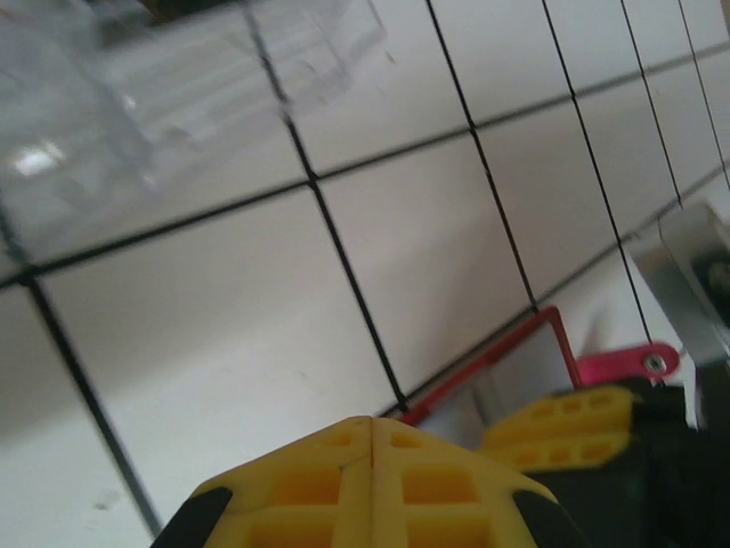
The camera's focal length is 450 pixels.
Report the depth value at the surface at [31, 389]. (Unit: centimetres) 12.7
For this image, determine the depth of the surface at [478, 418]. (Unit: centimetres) 21.4
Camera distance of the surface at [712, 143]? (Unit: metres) 0.390
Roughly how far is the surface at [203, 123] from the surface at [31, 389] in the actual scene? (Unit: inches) 3.9
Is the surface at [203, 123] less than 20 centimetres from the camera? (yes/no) Yes.
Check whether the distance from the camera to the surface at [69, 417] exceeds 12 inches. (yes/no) No.
